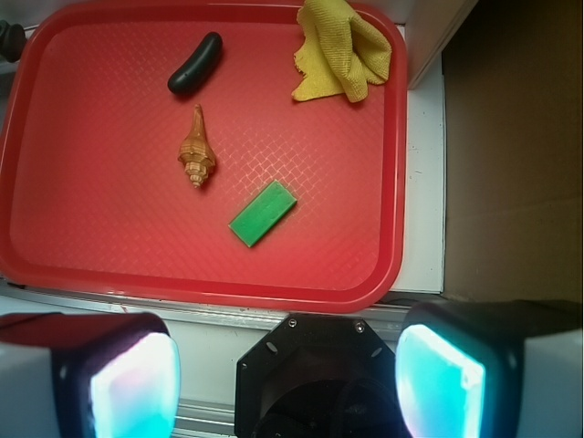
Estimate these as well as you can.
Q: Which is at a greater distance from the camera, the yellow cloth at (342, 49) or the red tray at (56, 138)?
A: the red tray
